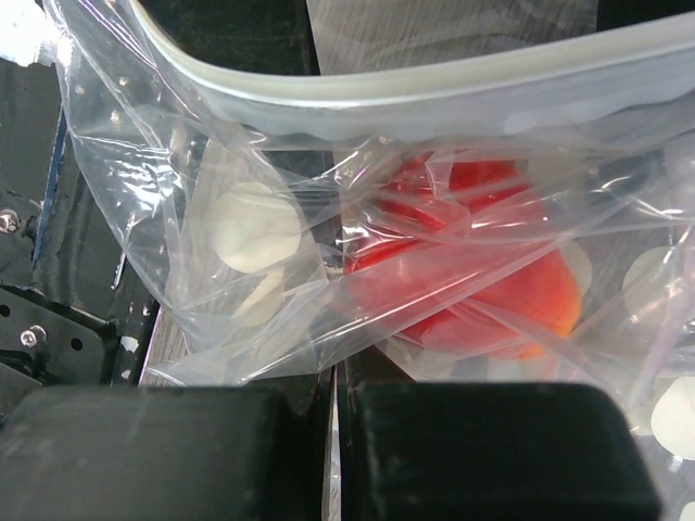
[request] What distance is point (317,106) from the camera at?
(A) 0.071 metres
(B) 0.040 metres
(C) 0.226 metres
(D) 0.127 metres
[reply] A
[request] Please compare point (645,380) and point (220,29) and say which is nearer to the camera.
(A) point (220,29)
(B) point (645,380)
[reply] A
[request] does point (503,245) exceed 0.06 metres in distance from the camera
(A) Yes
(B) No
[reply] A
